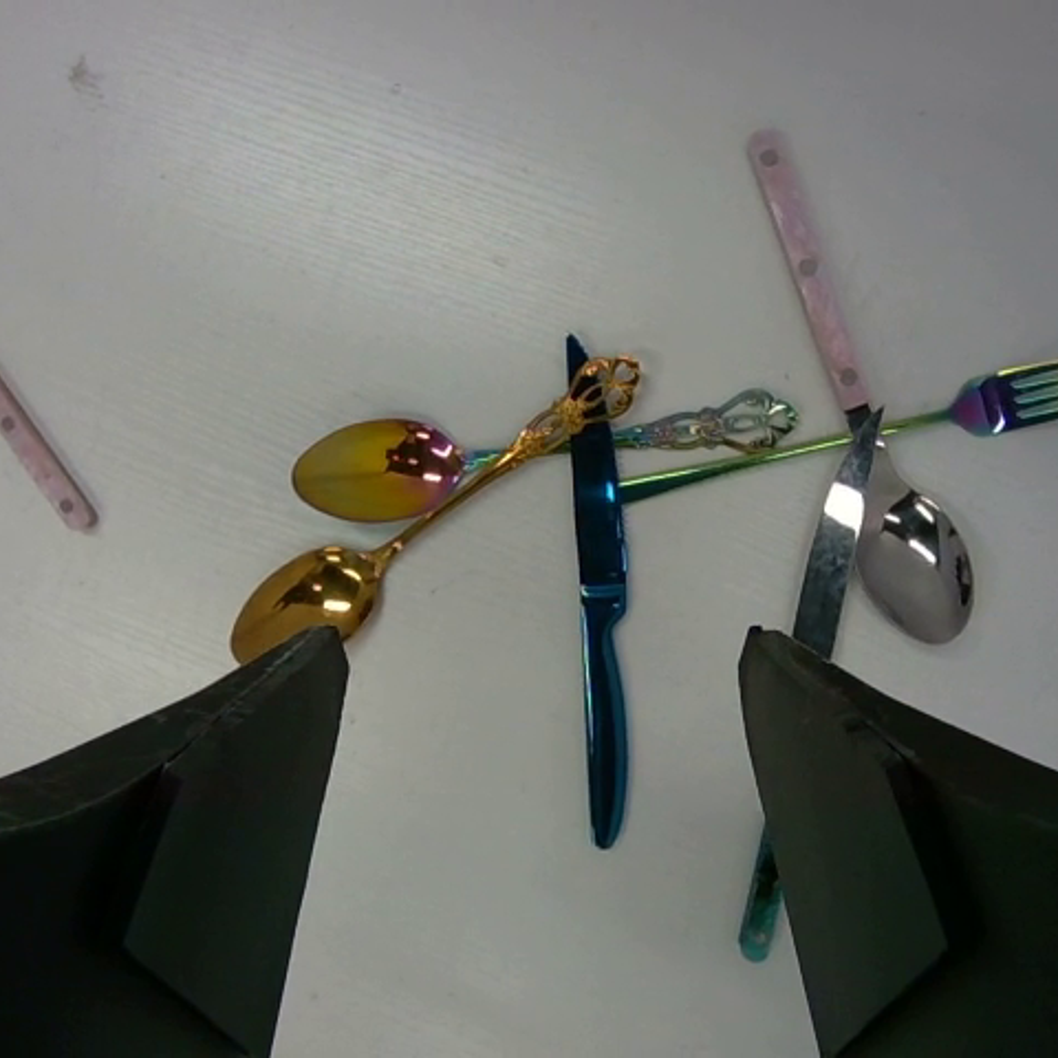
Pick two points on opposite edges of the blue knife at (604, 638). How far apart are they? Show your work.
Real size ≈ 17.6 cm
Edge pixels: (594, 424), (615, 838)
Apparent size = √((615 − 594)² + (838 − 424)²) = 415 px
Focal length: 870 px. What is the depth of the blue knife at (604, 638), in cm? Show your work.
Depth = focal length × real size ÷ apparent size = 870 × 17.6 ÷ 415 = 36.9 cm
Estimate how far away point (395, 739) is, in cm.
38.1
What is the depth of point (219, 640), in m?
0.387
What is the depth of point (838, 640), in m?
0.356
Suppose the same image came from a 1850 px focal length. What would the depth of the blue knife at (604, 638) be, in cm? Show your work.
Depth = focal length × real size ÷ apparent size = 1850 × 17.6 ÷ 415 = 78.5 cm
